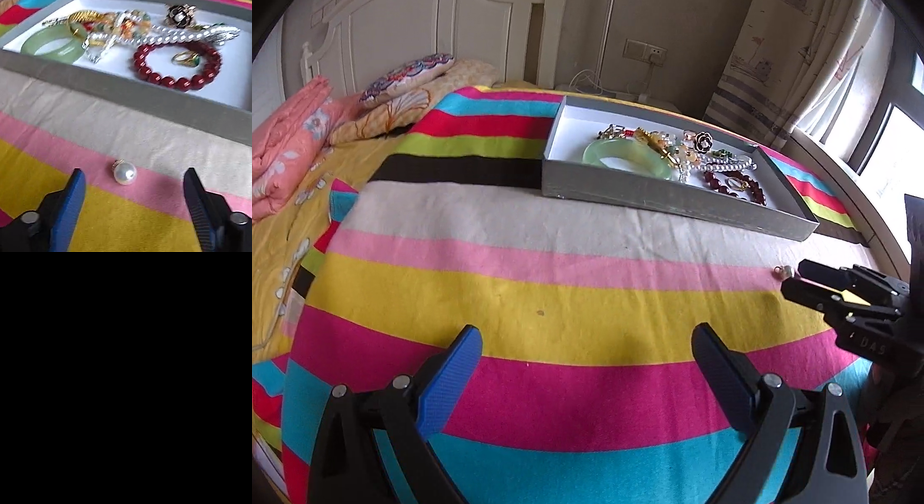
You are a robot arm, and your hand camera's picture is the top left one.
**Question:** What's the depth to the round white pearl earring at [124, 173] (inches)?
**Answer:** Roughly 5.1 in from the viewpoint.

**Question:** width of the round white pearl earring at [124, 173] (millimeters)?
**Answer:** Close to 14 mm.

